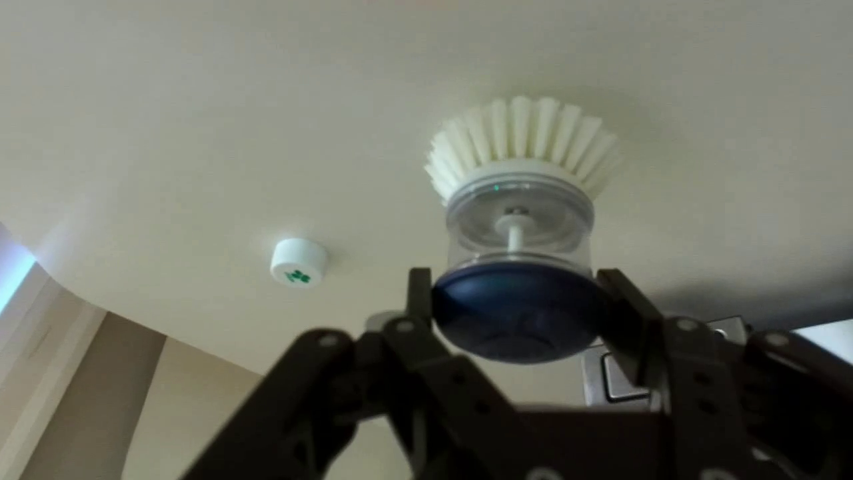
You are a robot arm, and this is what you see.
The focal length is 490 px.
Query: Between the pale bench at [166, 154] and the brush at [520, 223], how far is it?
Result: Roughly 0.167 m.
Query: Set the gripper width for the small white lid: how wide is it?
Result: Roughly 0.031 m.
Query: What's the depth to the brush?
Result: Roughly 0.159 m.
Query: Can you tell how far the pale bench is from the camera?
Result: Roughly 0.225 m.
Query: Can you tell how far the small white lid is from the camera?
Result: Roughly 0.272 m.
